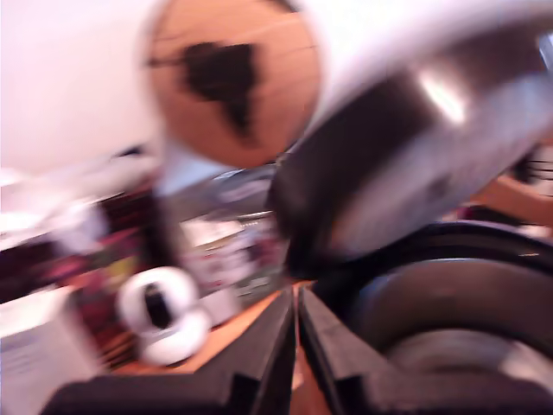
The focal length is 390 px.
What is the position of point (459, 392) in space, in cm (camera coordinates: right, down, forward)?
(2.4, 2.5, 5.3)

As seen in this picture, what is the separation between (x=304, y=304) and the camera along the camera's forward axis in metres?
0.114

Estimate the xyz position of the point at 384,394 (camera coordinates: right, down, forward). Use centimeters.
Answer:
(1.4, 2.6, 5.3)

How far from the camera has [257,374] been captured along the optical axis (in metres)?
0.078

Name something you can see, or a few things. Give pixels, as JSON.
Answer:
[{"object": "round wooden plaque", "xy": [233, 78]}, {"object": "raised lid", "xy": [414, 147]}]

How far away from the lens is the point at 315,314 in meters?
0.107

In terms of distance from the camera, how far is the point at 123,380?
58 mm

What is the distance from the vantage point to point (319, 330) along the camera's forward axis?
0.097m

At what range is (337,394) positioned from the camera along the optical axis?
2.83 inches

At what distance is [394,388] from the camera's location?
5.4 cm

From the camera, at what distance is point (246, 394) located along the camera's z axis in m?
0.065

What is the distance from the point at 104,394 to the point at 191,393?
1.2cm
